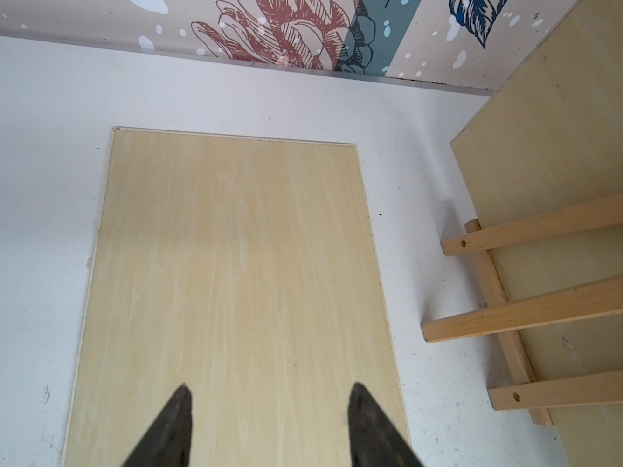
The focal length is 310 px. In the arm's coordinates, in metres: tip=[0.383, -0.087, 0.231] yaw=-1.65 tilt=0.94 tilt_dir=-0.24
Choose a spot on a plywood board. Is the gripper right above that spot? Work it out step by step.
Plywood board: pixel (235, 303)
Spot straight below the gripper: (221, 388)
Offset right in the image ~ 0.010 m
Offset up in the image ~ 0.069 m
Image right, in the arm's axes = (cos(yaw), sin(yaw)) = (cos(-1.65), sin(-1.65)) = (-0.079, -0.997)
Image up, in the arm's axes = (-sin(yaw), cos(yaw)) = (0.997, -0.079)
Move = offset right * image right + offset up * image up = 0.010 * (-0.079, -0.997) + 0.069 * (0.997, -0.079) = (0.068, -0.015) m
Target = tip + move = (0.383, -0.087) + (0.068, -0.015) = (0.451, -0.102) m
Distance to move = sqrt(0.068**2 + (-0.015)**2) = 0.070 m
Lined up (within 0.02 m)? 0.070 >= 0.02, so no
